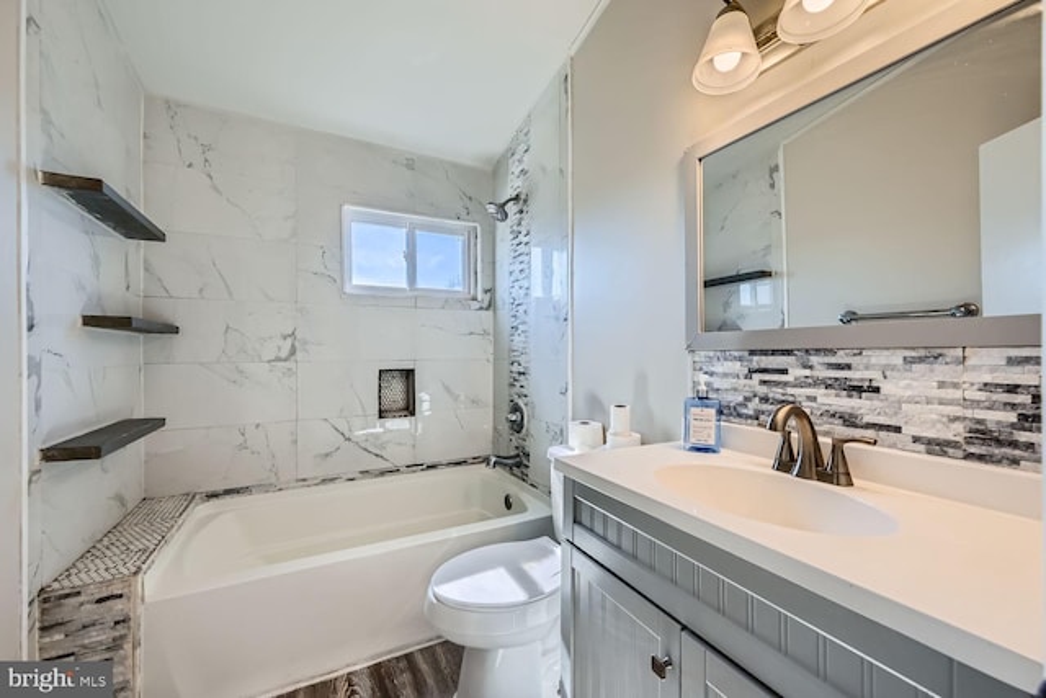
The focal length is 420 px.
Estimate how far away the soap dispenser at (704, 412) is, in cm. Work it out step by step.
Opposite edges: (703, 373), (701, 452)
True span: about 21.9 cm
Apparent span = sqrt((703 - 701)^2 + (452 - 373)^2) = 79 px
Depth = focal length * true span / apparent span = 420 * 21.9 / 79 = 116.4 cm
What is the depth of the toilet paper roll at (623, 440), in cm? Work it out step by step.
Opposite edges: (606, 439), (641, 439)
True span: about 12.0 cm
Apparent span = 641 - 606 = 35 px
Depth = focal length * true span / apparent span = 420 * 12.0 / 35 = 144.0 cm
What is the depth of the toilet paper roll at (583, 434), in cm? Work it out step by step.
Opposite edges: (567, 436), (604, 436)
True span: about 14.1 cm
Apparent span = 604 - 567 = 37 px
Depth = focal length * true span / apparent span = 420 * 14.1 / 37 = 160.1 cm
